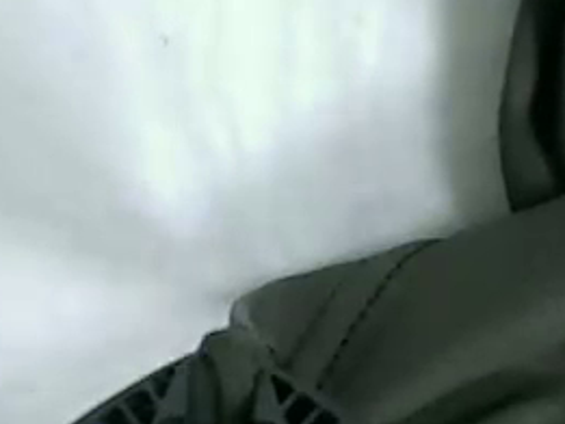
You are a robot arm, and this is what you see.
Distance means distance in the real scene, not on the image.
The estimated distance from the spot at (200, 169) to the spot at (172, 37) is 20 millimeters.
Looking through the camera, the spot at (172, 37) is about 140 millimeters away.
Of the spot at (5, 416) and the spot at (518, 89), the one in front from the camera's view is the spot at (518, 89).
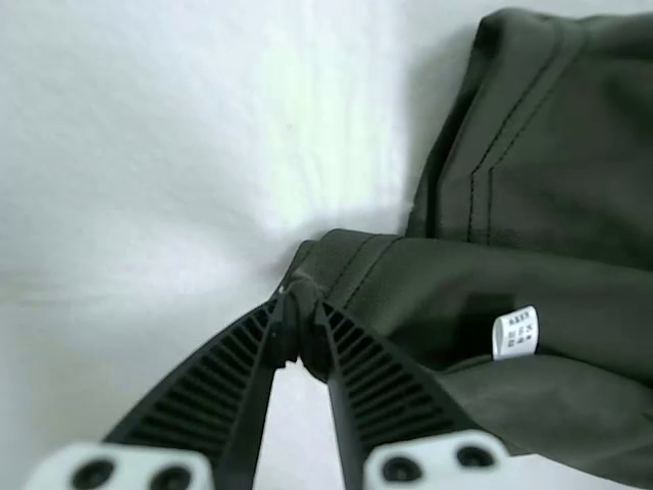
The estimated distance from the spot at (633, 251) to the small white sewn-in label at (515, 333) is 44 millimeters.
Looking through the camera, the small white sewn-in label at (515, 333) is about 147 millimeters away.
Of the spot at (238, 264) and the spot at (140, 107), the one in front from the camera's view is the spot at (140, 107).
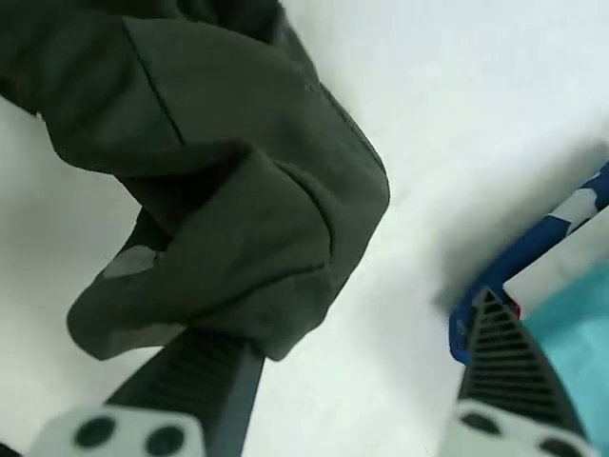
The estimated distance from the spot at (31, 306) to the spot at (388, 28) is 242 millimeters.
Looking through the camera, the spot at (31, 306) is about 238 millimeters away.
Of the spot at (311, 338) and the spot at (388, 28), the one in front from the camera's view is the spot at (388, 28).
